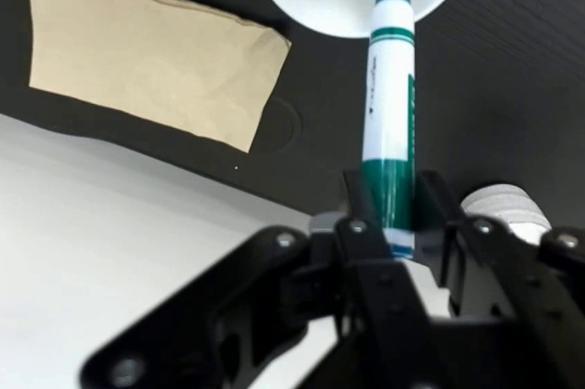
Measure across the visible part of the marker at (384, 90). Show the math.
Real span: about 1.6 cm
Endpoints: (367, 90), (414, 90)
Span in the image = 414 - 367 = 47 px
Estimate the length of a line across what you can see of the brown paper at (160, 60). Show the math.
Real span: about 16.1 cm
Endpoints: (32, 16), (267, 97)
Span in the image = sqrt((267 - 32)^2 + (97 - 16)^2) = 249 px
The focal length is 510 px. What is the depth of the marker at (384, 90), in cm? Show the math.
Depth = focal length * real span / span in the image = 510 * 1.6 / 47 = 17.4 cm
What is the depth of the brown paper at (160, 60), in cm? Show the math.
Depth = focal length * real span / span in the image = 510 * 16.1 / 249 = 33.0 cm
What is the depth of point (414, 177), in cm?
16.3
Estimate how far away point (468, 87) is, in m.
0.376
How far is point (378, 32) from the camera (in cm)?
18.3
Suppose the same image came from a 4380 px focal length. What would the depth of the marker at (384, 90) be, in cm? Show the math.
Depth = focal length * real span / span in the image = 4380 * 1.6 / 47 = 149.1 cm
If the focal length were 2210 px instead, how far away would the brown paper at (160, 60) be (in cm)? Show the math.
Depth = focal length * real span / span in the image = 2210 * 16.1 / 249 = 142.9 cm
